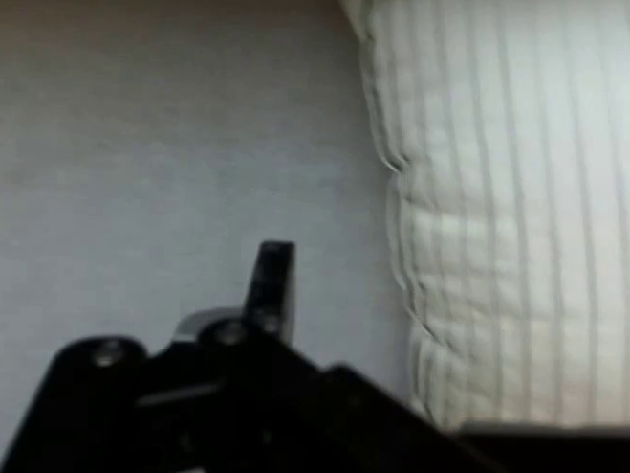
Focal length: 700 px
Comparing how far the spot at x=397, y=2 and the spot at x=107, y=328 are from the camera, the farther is the spot at x=107, y=328.
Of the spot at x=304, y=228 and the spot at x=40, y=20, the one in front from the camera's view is the spot at x=40, y=20.
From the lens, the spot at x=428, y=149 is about 0.292 m away.
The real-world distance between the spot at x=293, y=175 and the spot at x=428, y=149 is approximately 0.115 m.
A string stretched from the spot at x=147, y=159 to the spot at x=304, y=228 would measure 0.095 m.
